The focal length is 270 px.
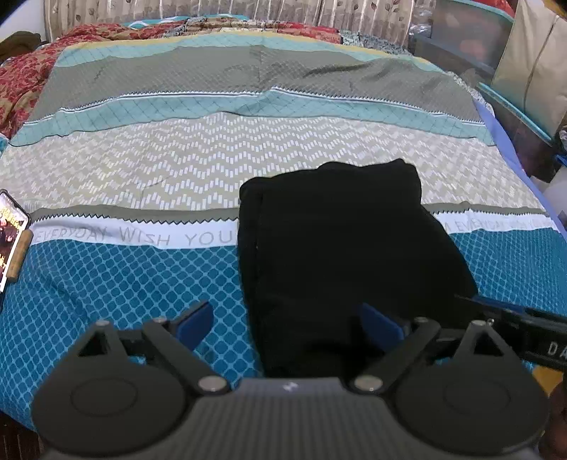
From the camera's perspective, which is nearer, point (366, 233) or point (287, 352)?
point (287, 352)

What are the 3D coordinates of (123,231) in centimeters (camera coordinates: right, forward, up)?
(-18.2, 24.8, 1.4)

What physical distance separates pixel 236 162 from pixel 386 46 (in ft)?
2.545

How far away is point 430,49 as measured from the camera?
0.820 meters

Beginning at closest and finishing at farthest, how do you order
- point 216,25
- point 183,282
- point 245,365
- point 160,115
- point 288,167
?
point 245,365
point 183,282
point 288,167
point 160,115
point 216,25

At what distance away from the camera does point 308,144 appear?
0.407 meters

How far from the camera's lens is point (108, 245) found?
0.238 meters

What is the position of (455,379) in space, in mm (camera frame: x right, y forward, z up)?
(44, 54, -36)

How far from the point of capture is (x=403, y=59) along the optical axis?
584 millimetres

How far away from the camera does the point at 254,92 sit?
1.577 ft

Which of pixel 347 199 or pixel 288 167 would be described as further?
pixel 288 167

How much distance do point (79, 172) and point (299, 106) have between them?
16.92 inches

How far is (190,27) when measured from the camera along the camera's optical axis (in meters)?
0.664

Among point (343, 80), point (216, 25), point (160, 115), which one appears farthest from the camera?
point (216, 25)

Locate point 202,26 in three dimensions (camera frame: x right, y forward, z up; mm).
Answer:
(-313, 664, 782)

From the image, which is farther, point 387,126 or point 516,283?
point 387,126

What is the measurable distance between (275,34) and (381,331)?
2.610ft

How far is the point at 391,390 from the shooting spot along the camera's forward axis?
0.190 ft

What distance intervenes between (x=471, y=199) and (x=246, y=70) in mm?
528

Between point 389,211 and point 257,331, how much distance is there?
0.155 metres

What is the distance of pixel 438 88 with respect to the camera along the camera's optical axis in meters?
0.566

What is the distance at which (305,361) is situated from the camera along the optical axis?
0.148 meters

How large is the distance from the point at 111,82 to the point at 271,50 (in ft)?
1.328
